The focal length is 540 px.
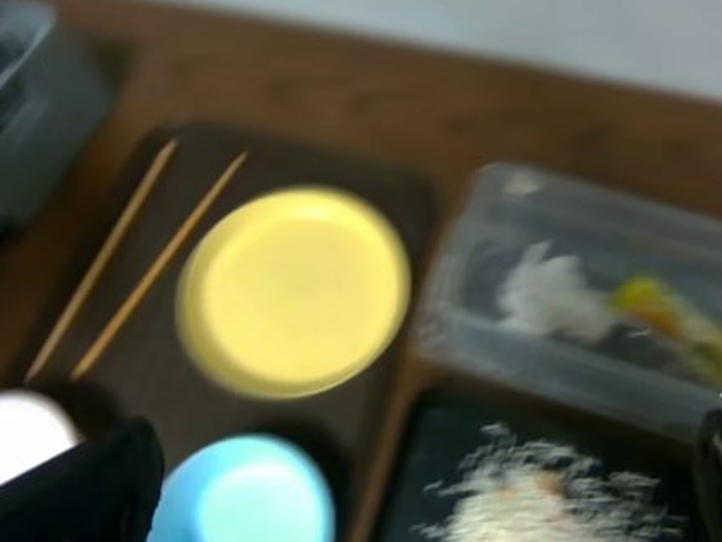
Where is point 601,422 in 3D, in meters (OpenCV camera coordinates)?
(0.190, 0.120, 0.410)

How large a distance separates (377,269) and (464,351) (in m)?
0.103

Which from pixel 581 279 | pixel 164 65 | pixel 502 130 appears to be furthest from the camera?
pixel 164 65

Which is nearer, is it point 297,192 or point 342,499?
point 342,499

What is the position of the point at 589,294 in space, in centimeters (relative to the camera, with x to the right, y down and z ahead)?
(18.9, 1.9, 43.0)

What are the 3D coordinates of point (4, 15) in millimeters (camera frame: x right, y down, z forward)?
(-329, -237, 531)

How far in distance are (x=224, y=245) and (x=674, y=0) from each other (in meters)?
0.463

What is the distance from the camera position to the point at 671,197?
0.490 m

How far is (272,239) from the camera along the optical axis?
50.1 cm

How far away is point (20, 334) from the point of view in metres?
0.486

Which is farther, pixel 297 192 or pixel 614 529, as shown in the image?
pixel 297 192

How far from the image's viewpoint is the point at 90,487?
0.272ft

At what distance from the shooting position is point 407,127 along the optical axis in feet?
1.800

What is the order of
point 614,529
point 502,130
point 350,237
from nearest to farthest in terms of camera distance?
point 614,529 → point 350,237 → point 502,130

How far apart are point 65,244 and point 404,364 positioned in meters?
0.329

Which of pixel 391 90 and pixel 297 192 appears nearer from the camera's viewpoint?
pixel 297 192

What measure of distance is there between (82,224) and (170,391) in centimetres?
19.1

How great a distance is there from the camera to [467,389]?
432 millimetres

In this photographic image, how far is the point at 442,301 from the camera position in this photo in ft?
1.512

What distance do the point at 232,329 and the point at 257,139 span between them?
0.646 feet

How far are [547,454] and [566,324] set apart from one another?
0.333 feet

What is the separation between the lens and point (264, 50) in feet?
1.996

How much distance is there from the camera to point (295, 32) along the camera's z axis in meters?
0.618
